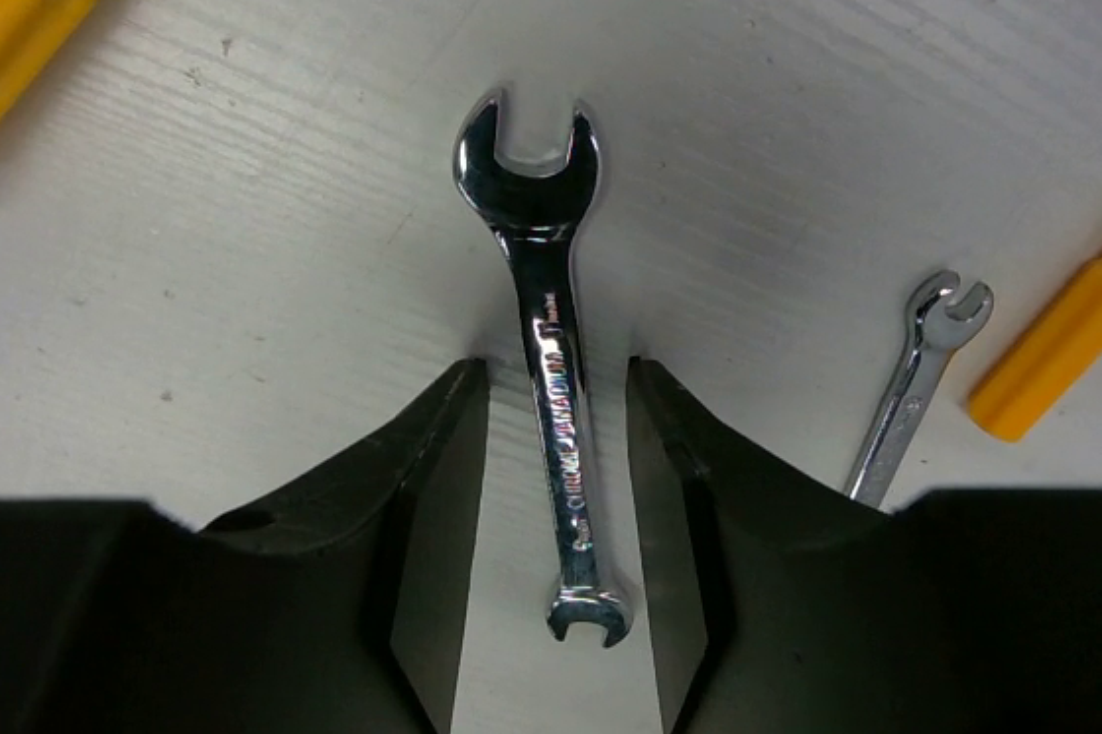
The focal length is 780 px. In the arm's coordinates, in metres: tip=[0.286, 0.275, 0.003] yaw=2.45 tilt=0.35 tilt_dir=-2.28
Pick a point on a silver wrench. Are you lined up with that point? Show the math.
Silver wrench: at (546, 351)
Where the gripper would land: (554, 374)
Gap right in the image ≈ -0.001 m
Gap up in the image ≈ 0.007 m
Image right, in the arm's axes = (cos(yaw), sin(yaw)) = (cos(2.45), sin(2.45)) = (-0.770, 0.638)
Image up, in the arm's axes = (-sin(yaw), cos(yaw)) = (-0.638, -0.770)
Move = gap right × image right + gap up × image up = -0.001 × (-0.770, 0.638) + 0.007 × (-0.638, -0.770) = (-0.004, -0.006) m
Target = tip + move = (0.286, 0.275) + (-0.004, -0.006) = (0.282, 0.269) m
Length of the move = √((-0.004)² + (-0.006)²) = 0.007 m
Lined up (within 0.02 m)? 0.007 < 0.02, so yes
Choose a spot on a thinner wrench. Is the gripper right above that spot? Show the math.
Thinner wrench: at (916, 376)
Where the gripper would land: (554, 374)
Gap right in the image ≈ 0.069 m
Gap up in the image ≈ 0.000 m
Image right, in the arm's axes = (cos(yaw), sin(yaw)) = (cos(2.45), sin(2.45)) = (-0.770, 0.638)
Image up, in the arm's axes = (-sin(yaw), cos(yaw)) = (-0.638, -0.770)
Move = gap right × image right + gap up × image up = 0.069 × (-0.770, 0.638) + 0.000 × (-0.638, -0.770) = (-0.053, 0.044) m
Target = tip + move = (0.286, 0.275) + (-0.053, 0.044) = (0.233, 0.319) m
Length of the move = √((-0.053)² + 0.044²) = 0.069 m
Lined up (within 0.02 m)? 0.069 ≥ 0.02, so no
